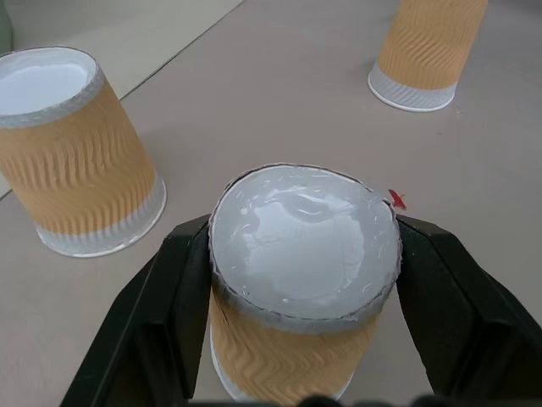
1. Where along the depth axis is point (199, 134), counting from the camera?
0.237m from the camera.
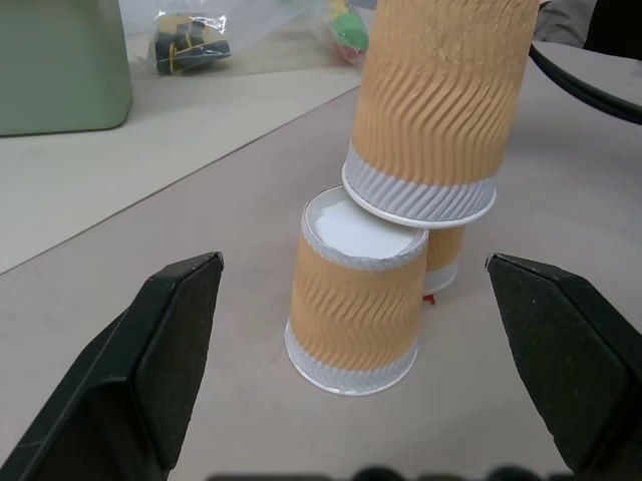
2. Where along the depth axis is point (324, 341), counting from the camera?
0.180m from the camera.
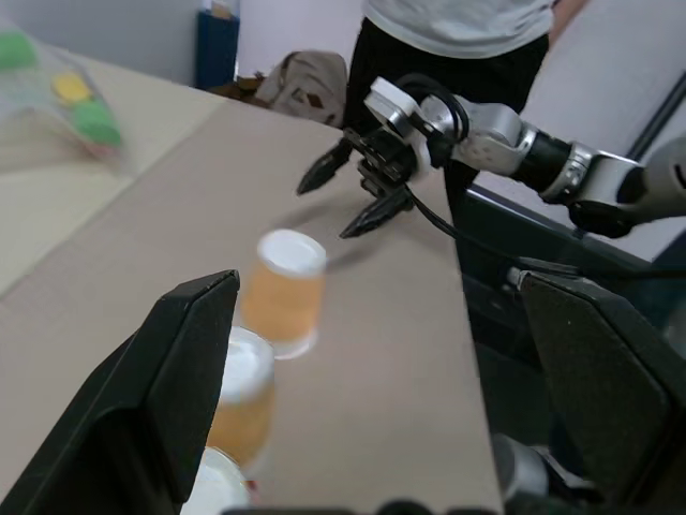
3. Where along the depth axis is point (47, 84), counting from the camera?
0.472m from the camera.
